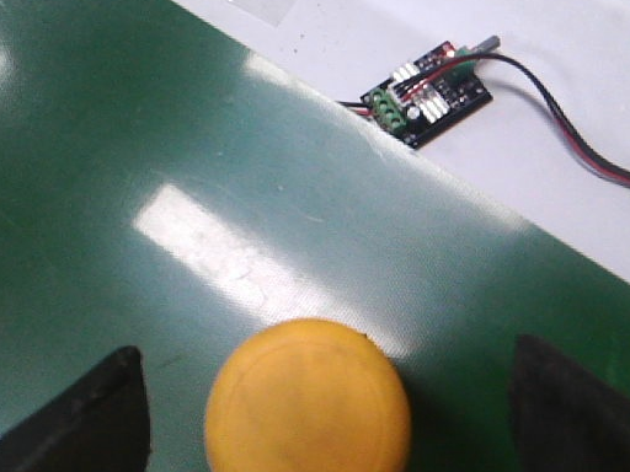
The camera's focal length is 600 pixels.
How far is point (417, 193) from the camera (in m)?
0.193
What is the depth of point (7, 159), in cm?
21.4
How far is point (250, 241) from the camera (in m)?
0.195
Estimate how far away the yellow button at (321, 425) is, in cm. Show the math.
Real size ≈ 4.2 cm
Endpoints: (204, 425), (409, 425)
Size in the image = 409 - 204 = 205 px
Depth = focal length × real size / size in the image = 600 × 4.2 / 205 = 12.3 cm
